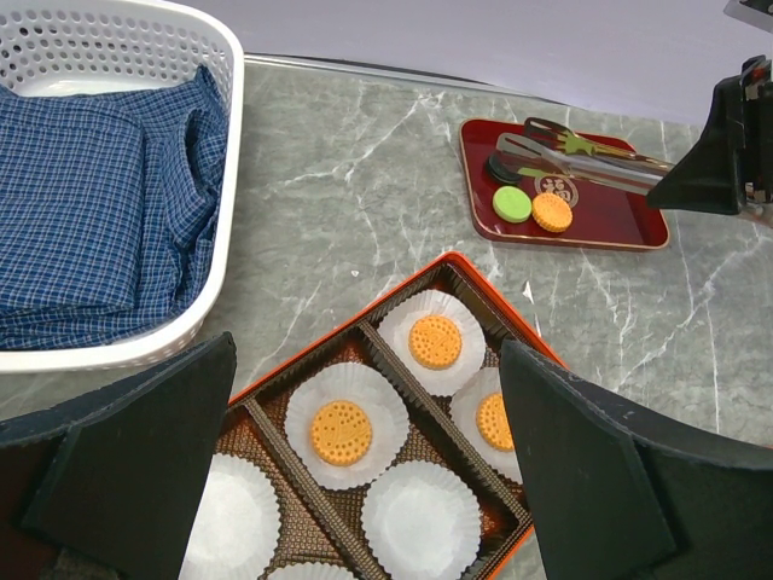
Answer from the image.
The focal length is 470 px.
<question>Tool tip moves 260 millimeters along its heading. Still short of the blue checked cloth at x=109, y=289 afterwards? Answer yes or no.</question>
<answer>No</answer>
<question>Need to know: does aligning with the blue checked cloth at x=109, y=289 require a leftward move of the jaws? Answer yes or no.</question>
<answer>Yes</answer>
